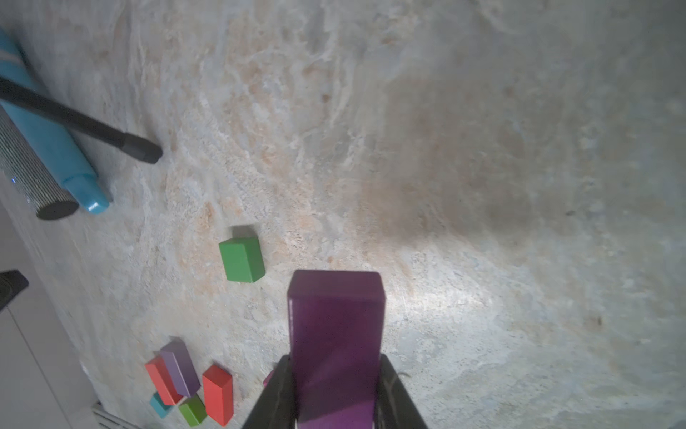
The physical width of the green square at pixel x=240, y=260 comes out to 3.4 cm.
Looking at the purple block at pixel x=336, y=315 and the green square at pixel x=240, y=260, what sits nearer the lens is the purple block.
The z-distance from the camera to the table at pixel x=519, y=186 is 11.3 cm.
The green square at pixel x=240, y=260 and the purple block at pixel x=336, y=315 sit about 13.9 cm from each other.
